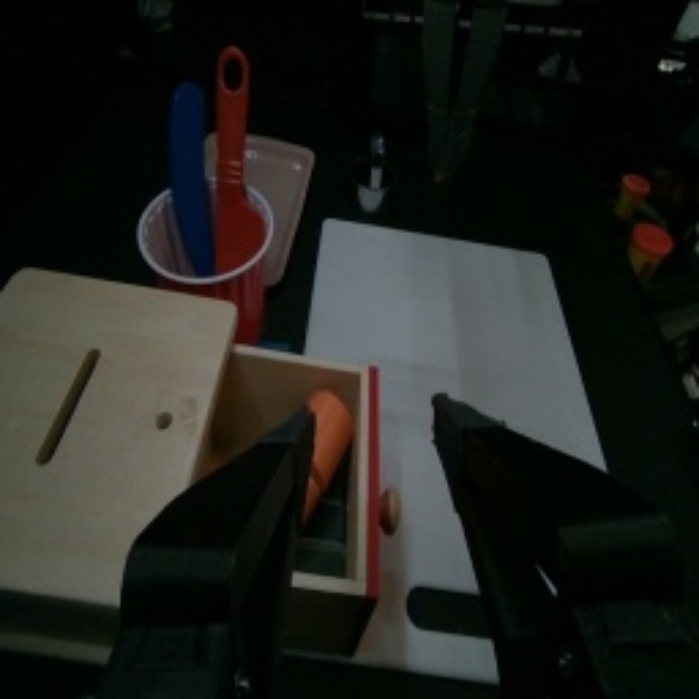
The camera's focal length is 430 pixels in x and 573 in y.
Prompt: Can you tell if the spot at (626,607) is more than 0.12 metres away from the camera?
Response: nope

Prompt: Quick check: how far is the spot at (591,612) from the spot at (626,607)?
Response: around 0.006 metres

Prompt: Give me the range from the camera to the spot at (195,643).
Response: around 0.070 metres

